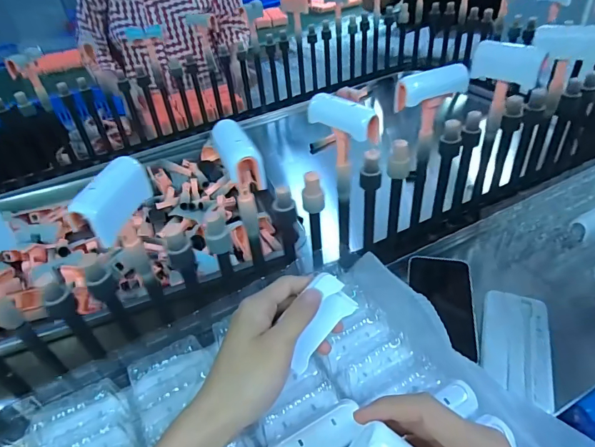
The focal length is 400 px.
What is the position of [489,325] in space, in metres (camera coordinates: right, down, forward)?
(0.221, 0.117, 0.467)

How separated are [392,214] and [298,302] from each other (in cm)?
25.6

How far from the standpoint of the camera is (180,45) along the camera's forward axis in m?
0.87

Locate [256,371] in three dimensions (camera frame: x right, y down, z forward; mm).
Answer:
(-28, 98, 266)

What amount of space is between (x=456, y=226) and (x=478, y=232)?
0.101 feet

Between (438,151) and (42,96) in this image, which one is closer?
(438,151)

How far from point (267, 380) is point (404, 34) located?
1.11 metres

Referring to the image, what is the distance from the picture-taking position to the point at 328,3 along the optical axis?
976mm

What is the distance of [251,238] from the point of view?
1.374 feet

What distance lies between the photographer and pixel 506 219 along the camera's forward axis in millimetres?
594

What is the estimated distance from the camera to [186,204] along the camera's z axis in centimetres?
68.2

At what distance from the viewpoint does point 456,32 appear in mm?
1067

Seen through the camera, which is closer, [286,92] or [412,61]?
[286,92]

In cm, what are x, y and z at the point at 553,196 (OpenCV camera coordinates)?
(38.9, -4.1, 62.1)

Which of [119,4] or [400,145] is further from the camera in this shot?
[119,4]

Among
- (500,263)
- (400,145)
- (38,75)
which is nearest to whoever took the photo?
(400,145)

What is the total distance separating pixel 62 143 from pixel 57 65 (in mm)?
165

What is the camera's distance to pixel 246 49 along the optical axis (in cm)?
95.0

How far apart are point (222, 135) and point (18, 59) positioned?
622 millimetres

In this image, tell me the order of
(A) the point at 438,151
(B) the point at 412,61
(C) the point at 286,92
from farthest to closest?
1. (B) the point at 412,61
2. (C) the point at 286,92
3. (A) the point at 438,151

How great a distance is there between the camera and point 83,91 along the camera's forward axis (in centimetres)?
81.4

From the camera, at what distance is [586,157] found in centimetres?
70.0

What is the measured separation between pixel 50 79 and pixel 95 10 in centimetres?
47.3
